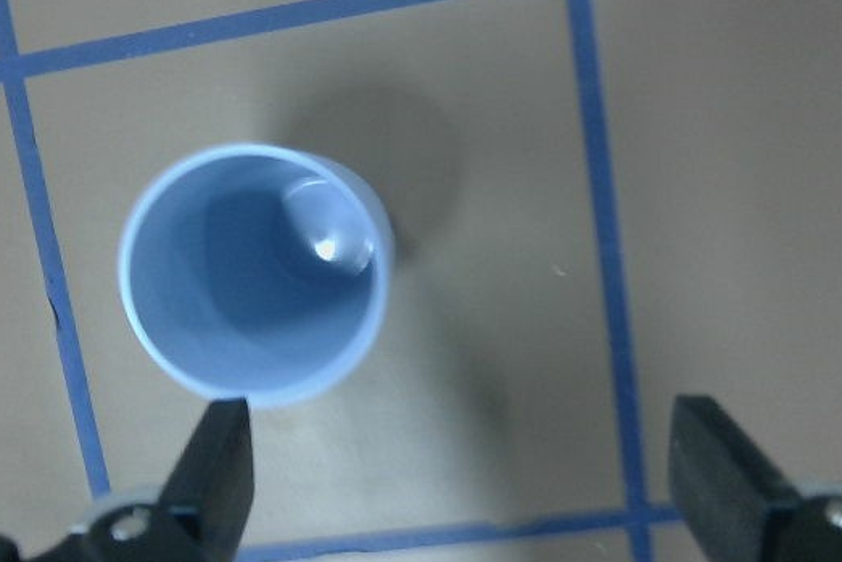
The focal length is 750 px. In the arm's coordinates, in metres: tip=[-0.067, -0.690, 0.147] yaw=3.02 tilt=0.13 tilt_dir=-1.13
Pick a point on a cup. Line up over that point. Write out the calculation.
Cup: pixel (255, 258)
Where the gripper would land: (469, 292)
Error right in the image: about -0.087 m
Error up in the image: about 0.017 m
Image right, in the arm's axes = (cos(yaw), sin(yaw)) = (cos(3.02), sin(3.02)) = (-0.993, 0.121)
Image up, in the arm's axes = (-sin(yaw), cos(yaw)) = (-0.121, -0.993)
Move = error right * image right + error up * image up = -0.087 * (-0.993, 0.121) + 0.017 * (-0.121, -0.993) = (0.084, -0.027) m
Target = tip + move = (-0.067, -0.690) + (0.084, -0.027) = (0.017, -0.717) m
Length of the move = sqrt(0.084^2 + (-0.027)^2) = 0.088 m
Lined up already (within 0.02 m)? 0.088 >= 0.02, so no
